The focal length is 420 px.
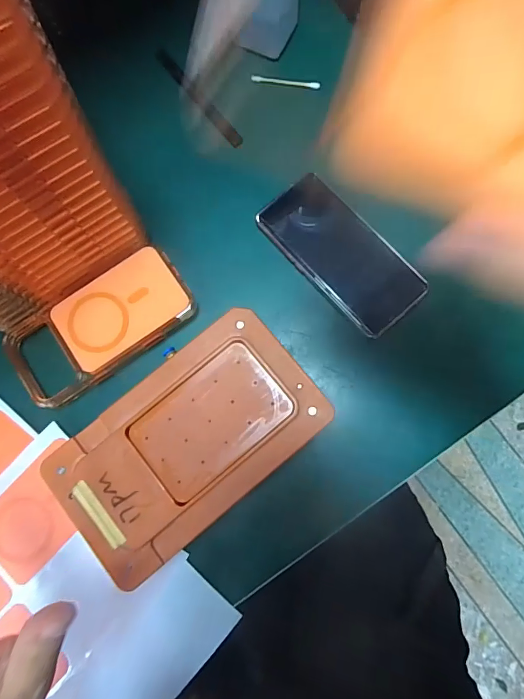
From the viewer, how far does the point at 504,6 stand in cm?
12.2

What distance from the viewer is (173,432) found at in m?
0.308

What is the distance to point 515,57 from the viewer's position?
4.95 inches

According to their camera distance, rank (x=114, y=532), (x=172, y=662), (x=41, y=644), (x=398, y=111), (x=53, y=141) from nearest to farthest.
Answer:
(x=398, y=111) < (x=41, y=644) < (x=53, y=141) < (x=114, y=532) < (x=172, y=662)

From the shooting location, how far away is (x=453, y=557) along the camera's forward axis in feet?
3.483

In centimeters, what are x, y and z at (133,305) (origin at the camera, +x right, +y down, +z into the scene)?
(-11.4, -3.9, 37.1)

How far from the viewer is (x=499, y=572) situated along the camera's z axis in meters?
1.047

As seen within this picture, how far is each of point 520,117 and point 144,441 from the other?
0.281 m

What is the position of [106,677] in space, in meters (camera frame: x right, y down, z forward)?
(-0.126, 0.266, 0.339)

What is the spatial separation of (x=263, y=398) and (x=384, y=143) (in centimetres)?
20.5

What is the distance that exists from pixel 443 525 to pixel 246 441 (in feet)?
3.213

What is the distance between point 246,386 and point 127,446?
0.097 meters

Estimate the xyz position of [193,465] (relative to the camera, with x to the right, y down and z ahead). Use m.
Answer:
(-0.050, 0.085, 0.304)

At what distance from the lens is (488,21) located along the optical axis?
12.3 centimetres

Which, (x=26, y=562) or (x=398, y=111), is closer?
(x=398, y=111)

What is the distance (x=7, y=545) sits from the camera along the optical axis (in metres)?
0.354

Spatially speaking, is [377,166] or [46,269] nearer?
[377,166]

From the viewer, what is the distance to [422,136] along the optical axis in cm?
13.5

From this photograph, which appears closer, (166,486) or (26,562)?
(166,486)

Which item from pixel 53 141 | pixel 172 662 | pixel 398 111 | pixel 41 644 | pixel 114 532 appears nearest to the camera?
pixel 398 111

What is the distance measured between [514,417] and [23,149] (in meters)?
1.208

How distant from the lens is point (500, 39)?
0.124m

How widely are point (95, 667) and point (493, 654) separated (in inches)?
43.29
